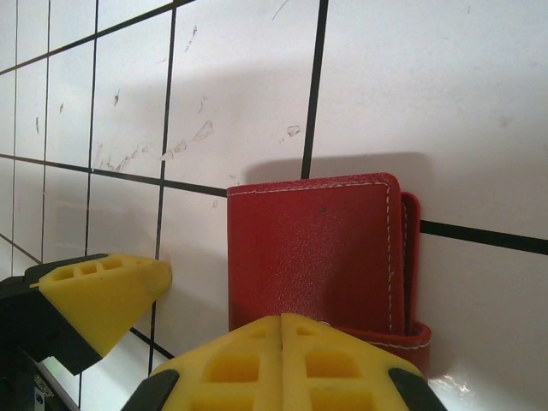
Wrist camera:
Would you say the surface at (217, 330) is behind the wallet at pixel (312, 257), depth-wise, from the camera's view? Answer: Yep.
Would you say the surface at (72, 151) is behind the surface at (159, 82), depth-wise, from the camera's view? Answer: Yep.
Would you say the surface at (388, 263) is behind the surface at (221, 55), depth-wise, from the camera's view? Answer: Nope.
Would you say the surface at (167, 181) is behind the surface at (373, 264), depth-wise, from the camera's view? Answer: Yep.
The surface at (159, 82) to the surface at (221, 55), how far? No need to be exact. Answer: 5 cm.
